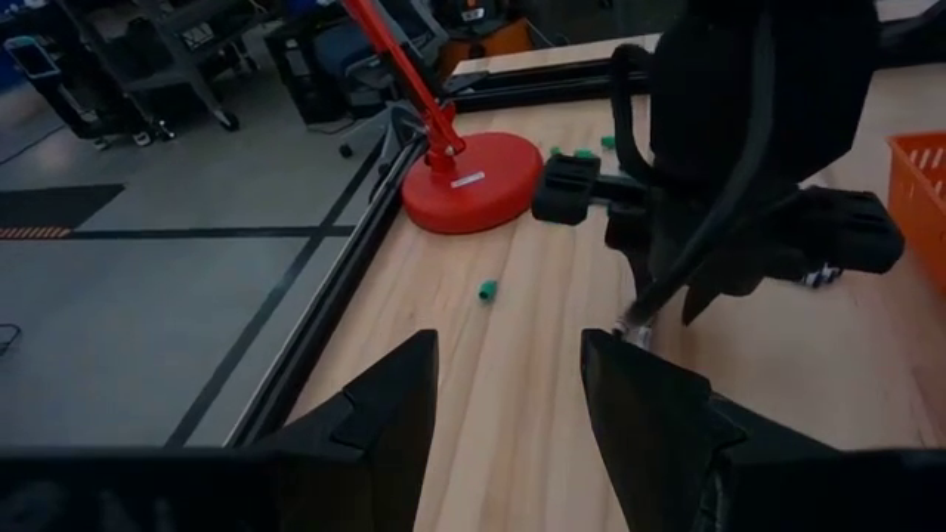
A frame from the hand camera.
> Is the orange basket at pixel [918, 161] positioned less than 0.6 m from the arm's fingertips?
yep
